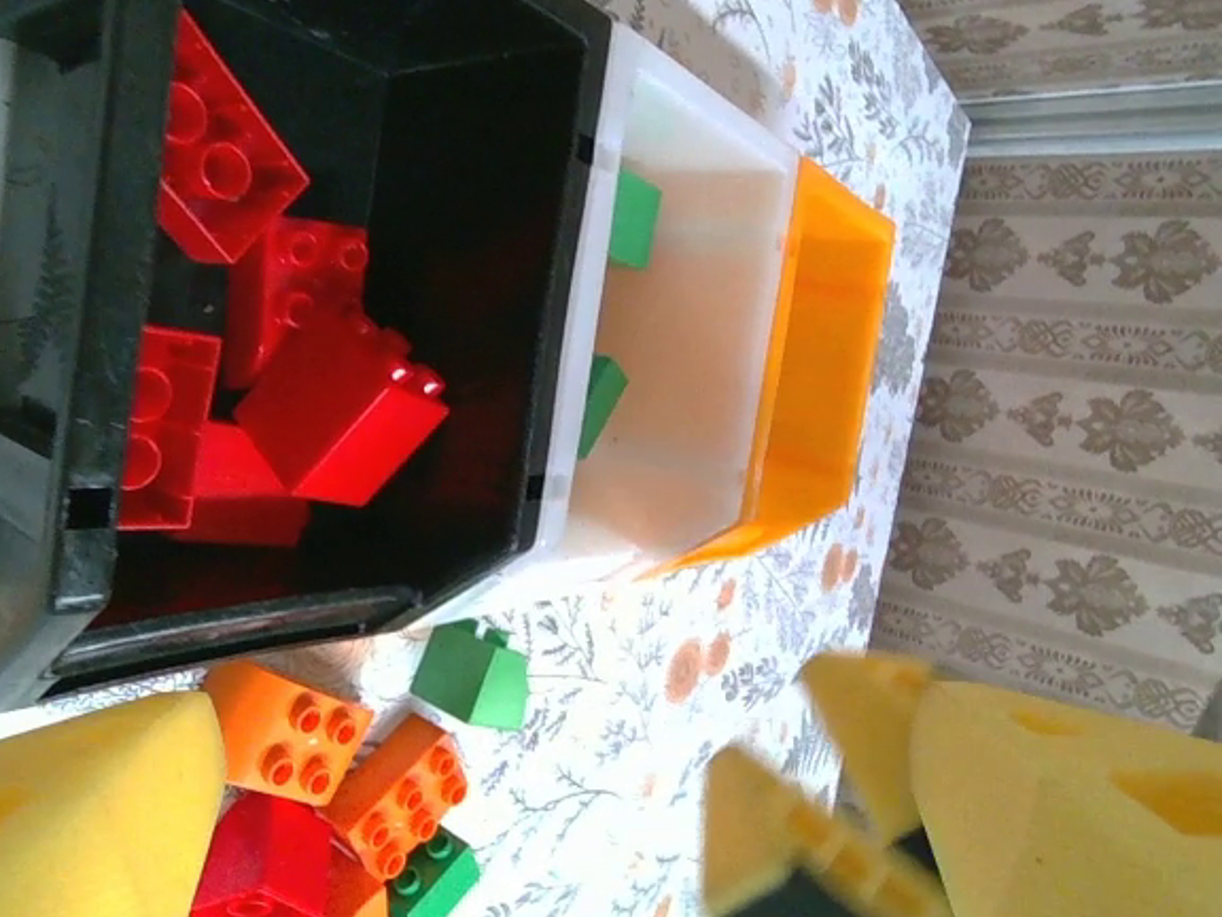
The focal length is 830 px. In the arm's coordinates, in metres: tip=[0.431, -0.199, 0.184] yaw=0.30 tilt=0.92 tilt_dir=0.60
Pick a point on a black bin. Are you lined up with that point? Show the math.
Black bin: at (503, 39)
Where the gripper would land if lowered vertically: (23, 480)
Gap right in the picture ≈ 0.099 m
Gap up in the picture ≈ 0.103 m
Picture right, in the arm's axes = (cos(yaw), sin(yaw)) = (cos(0.30), sin(0.30)) = (0.955, 0.296)
Picture up, in the arm's axes = (-sin(yaw), cos(yaw)) = (-0.296, 0.955)
Move = gap right × picture right + gap up × picture up = 0.099 × (0.955, 0.296) + 0.103 × (-0.296, 0.955) = (0.064, 0.128) m
Goal = tip + move = (0.431, -0.199) + (0.064, 0.128) = (0.495, -0.071) m
Distance to move = √(0.064² + 0.128²) = 0.143 m
Lined up (within 0.02 m)? 0.143 ≥ 0.02, so no
